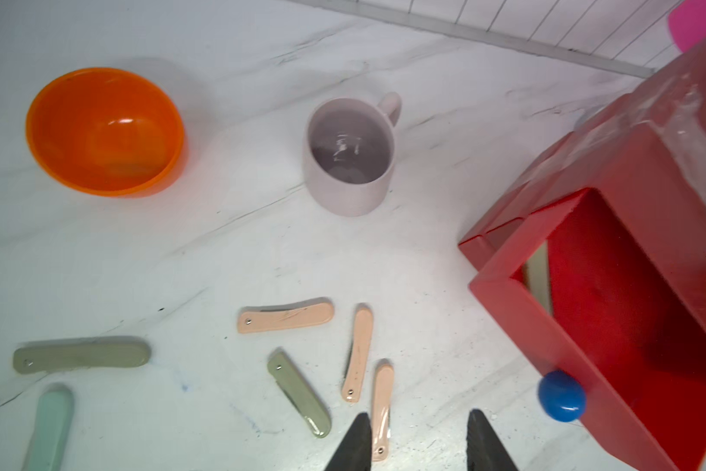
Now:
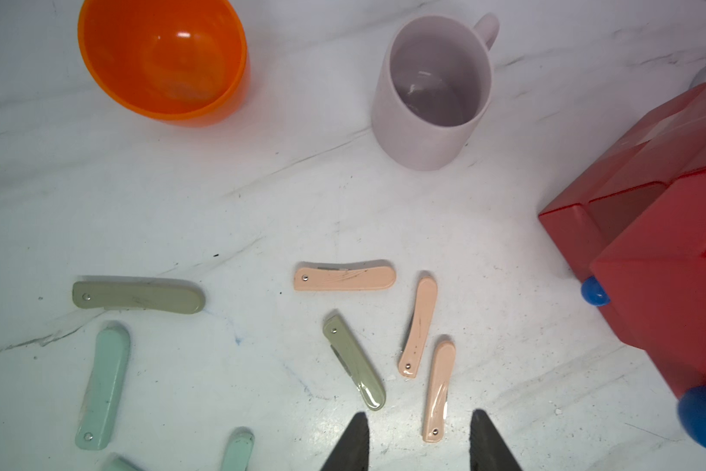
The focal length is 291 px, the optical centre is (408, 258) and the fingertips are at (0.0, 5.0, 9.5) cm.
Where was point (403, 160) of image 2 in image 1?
[334, 209]
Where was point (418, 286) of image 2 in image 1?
[355, 318]
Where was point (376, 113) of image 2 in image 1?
[306, 172]
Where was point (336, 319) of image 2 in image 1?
[280, 356]
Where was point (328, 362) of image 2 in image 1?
[275, 397]
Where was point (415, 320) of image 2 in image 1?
[354, 348]
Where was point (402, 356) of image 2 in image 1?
[345, 383]
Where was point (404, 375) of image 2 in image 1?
[348, 401]
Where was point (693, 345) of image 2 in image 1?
[537, 342]
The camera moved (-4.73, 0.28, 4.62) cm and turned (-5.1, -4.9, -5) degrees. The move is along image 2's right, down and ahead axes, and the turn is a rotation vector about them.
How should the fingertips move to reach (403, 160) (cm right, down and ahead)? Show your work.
Same point in image 1: (334, 209)
Lens distortion: small
With the camera's turn undone = (334, 209) rotated by (5.1, 4.9, 5) degrees = (364, 178)
Disparity in x = 364 - 403 = -39 px
Pixels from centre = 364 - 408 = -44 px
Depth = (focal length * move right - pixels from centre * move ahead) / disparity = (291 * (-4.73) - (-44) * 4.62) / (-39) = (-1376.43 - (-203.28)) / (-39) = -1173.15 / (-39) = 30.1 cm
Right of the camera: about -0.6 cm
Down from the camera: about -9.4 cm
Offset = (right, down, depth) - fingertips = (-0.6, -9.4, 30.1) - (0.0, 5.0, 9.5) = (-0.6, -14.4, 20.6) cm
Between the fingers? no
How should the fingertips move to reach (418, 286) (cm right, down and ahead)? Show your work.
Same point in image 1: (355, 318)
Lens distortion: small
With the camera's turn undone = (355, 318) rotated by (5.1, 4.9, 5) degrees = (377, 287)
Disparity in x = 377 - 418 = -41 px
Pixels from centre = 377 - 408 = -31 px
Depth = (focal length * move right - pixels from centre * move ahead) / disparity = (291 * (-4.73) - (-31) * 4.62) / (-41) = (-1376.43 - (-143.22)) / (-41) = -1233.21 / (-41) = 30.1 cm
Right of the camera = (x - centre x) * depth / focal length = (418 - 408) * 30.1 / 291 = 1.0 cm
Down from the camera = (y - centre y) * depth / focal length = (286 - 258) * 30.1 / 291 = 2.9 cm
Offset = (right, down, depth) - fingertips = (1.0, 2.9, 30.1) - (0.0, 5.0, 9.5) = (1.0, -2.1, 20.6) cm
Between the fingers? no
